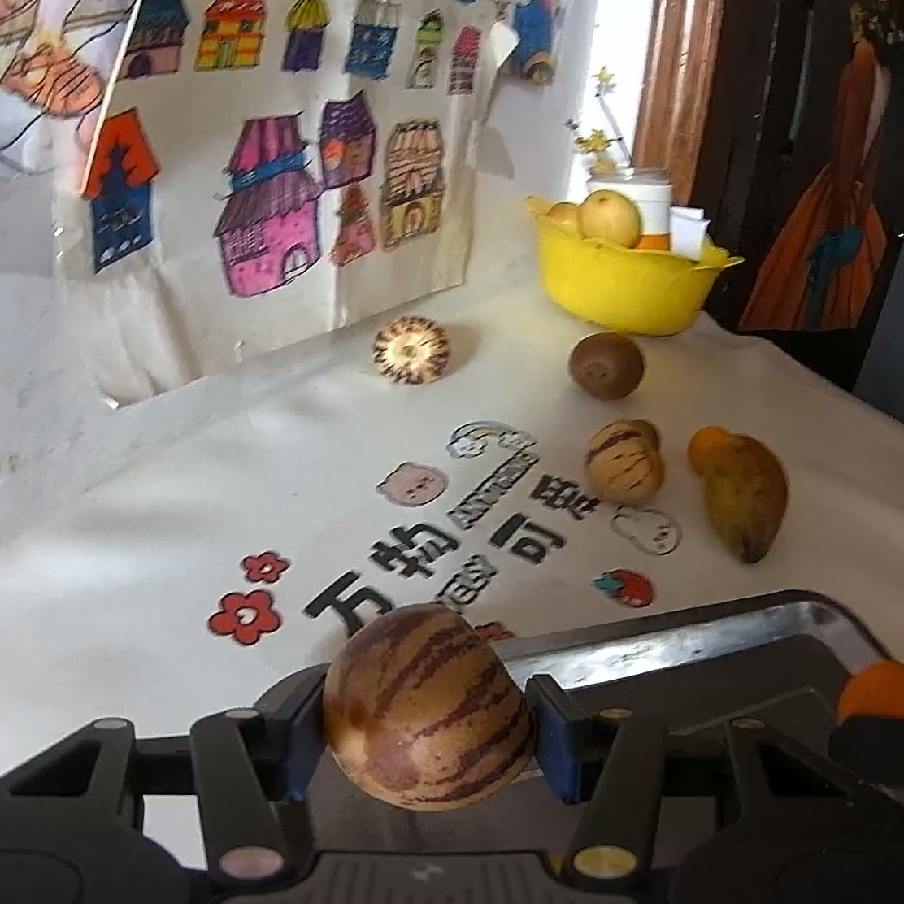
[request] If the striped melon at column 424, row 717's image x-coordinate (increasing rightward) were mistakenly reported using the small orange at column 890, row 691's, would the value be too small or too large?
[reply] too large
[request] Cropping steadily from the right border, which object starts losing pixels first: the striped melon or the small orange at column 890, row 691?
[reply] the small orange
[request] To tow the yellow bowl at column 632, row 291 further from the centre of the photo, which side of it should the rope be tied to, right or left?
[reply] right
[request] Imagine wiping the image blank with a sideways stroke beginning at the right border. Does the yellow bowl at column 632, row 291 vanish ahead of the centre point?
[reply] yes
